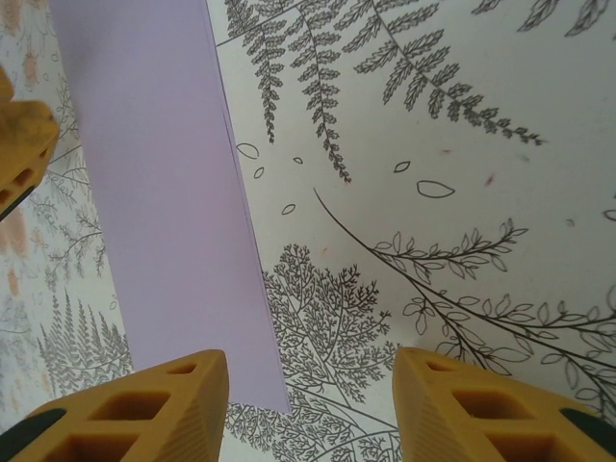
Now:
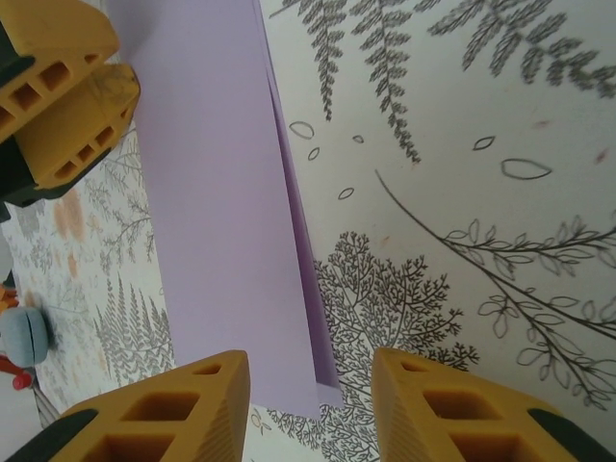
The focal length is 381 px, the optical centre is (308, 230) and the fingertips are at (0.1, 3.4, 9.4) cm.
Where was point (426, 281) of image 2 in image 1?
[360, 287]
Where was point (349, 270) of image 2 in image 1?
[293, 280]
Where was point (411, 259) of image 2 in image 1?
[346, 268]
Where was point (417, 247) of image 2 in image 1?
[351, 257]
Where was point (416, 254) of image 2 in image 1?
[350, 263]
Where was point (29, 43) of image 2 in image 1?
out of view
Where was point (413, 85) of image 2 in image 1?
[343, 115]
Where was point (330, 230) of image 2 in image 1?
[276, 242]
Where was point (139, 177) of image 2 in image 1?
[88, 192]
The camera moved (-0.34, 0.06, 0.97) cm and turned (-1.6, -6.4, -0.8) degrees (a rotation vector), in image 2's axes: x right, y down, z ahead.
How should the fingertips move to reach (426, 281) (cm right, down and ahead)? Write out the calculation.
Same point in image 1: (360, 287)
Lens distortion: small
Corrected for the turn = (360, 287) rotated by (1.6, 6.4, 0.8) degrees = (403, 278)
Shift in x = 403 - 426 = -23 px
Pixels from centre = 403 - 308 = 95 px
Depth = (focal length * move right - pixels from centre * move ahead) / shift = (381 * (-0.34) - 95 * 0.97) / (-23) = (-129.54 - 92.15) / (-23) = -221.69 / (-23) = 9.6 cm
Right of the camera = (x - centre x) * depth / focal length = (426 - 308) * 9.6 / 381 = 3.0 cm
Down from the camera = (y - centre y) * depth / focal length = (281 - 230) * 9.6 / 381 = 1.3 cm
Offset = (right, down, depth) - fingertips = (3.0, 1.3, 9.6) - (0.1, 3.4, 9.4) = (2.9, -2.1, 0.2) cm
Between the fingers? maybe
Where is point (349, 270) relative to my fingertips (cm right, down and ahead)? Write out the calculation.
Same point in image 1: (293, 280)
Lens distortion: small
Corrected for the turn = (293, 280) rotated by (1.6, 6.4, 0.8) degrees = (335, 269)
Shift in x = 335 - 349 = -14 px
Pixels from centre = 335 - 308 = 27 px
Depth = (focal length * move right - pixels from centre * move ahead) / shift = (381 * (-0.34) - 27 * 0.97) / (-14) = (-129.54 - 26.19) / (-14) = -155.73 / (-14) = 11.1 cm
Right of the camera = (x - centre x) * depth / focal length = (349 - 308) * 11.1 / 381 = 1.2 cm
Down from the camera = (y - centre y) * depth / focal length = (270 - 230) * 11.1 / 381 = 1.2 cm
Offset = (right, down, depth) - fingertips = (1.2, 1.2, 11.1) - (0.1, 3.4, 9.4) = (1.1, -2.2, 1.7) cm
Between the fingers? no
